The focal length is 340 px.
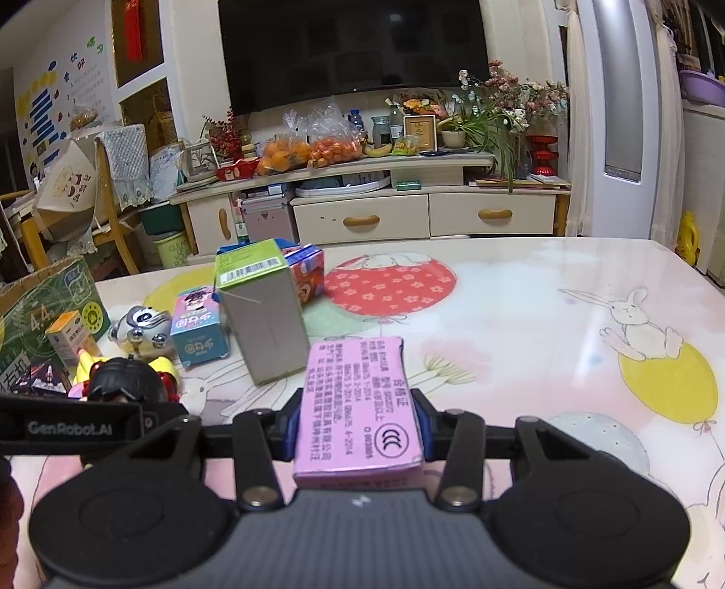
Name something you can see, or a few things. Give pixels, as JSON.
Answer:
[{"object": "pink box", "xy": [358, 408]}]

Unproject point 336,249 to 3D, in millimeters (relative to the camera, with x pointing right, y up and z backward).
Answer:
(-32, 84, -418)

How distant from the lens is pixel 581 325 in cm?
23.3

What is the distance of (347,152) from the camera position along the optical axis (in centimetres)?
111.2

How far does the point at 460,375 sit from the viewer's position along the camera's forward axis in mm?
213

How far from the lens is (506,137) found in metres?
1.07

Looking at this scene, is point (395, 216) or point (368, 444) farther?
point (395, 216)

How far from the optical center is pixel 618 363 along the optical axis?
0.19m

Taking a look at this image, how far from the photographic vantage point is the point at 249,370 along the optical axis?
222mm

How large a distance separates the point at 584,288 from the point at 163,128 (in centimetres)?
189.9

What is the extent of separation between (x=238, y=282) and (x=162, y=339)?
0.12 meters

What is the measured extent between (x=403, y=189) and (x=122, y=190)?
4.041 feet

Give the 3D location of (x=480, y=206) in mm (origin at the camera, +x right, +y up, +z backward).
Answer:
(437, 406, -1141)

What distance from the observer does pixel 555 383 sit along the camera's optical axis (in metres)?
0.19

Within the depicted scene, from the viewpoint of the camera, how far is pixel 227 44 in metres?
1.04

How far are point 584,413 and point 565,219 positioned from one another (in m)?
1.24

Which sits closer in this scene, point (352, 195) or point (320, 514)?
point (320, 514)

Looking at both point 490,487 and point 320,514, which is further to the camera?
point 490,487
